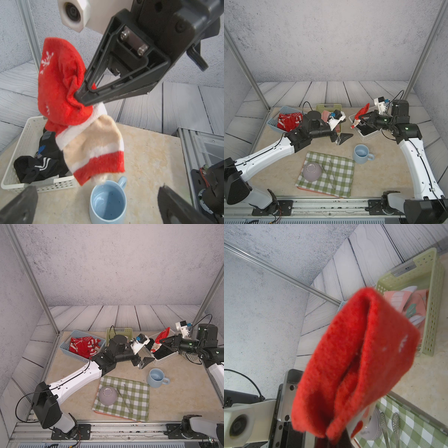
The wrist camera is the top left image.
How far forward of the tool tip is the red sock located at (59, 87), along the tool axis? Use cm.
5.0 centimeters
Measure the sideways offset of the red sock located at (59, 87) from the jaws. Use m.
0.031 meters left
